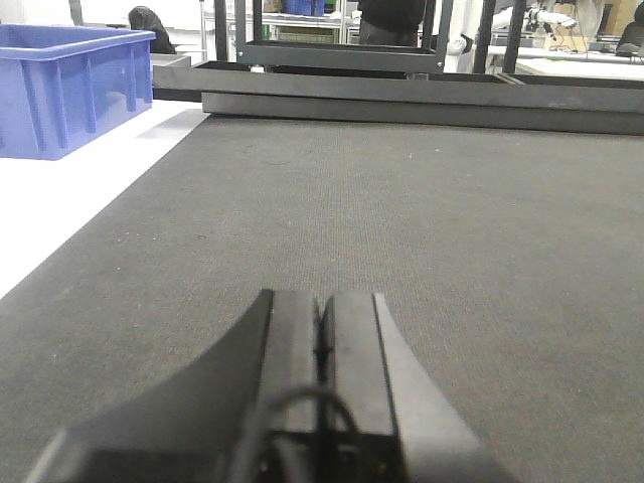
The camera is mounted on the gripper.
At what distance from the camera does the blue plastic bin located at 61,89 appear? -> 779 mm
